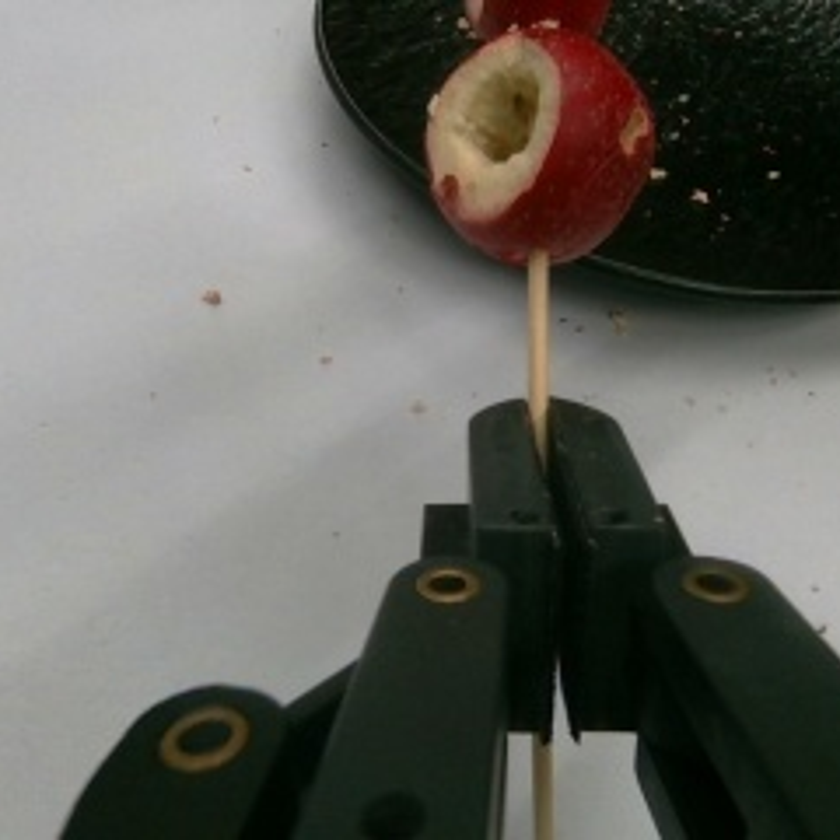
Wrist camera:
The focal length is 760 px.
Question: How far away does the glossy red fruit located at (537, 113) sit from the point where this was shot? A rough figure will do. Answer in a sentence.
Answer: The camera sees the glossy red fruit located at (537, 113) at a depth of 4 in.

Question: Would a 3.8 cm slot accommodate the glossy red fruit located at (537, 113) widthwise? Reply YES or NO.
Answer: YES

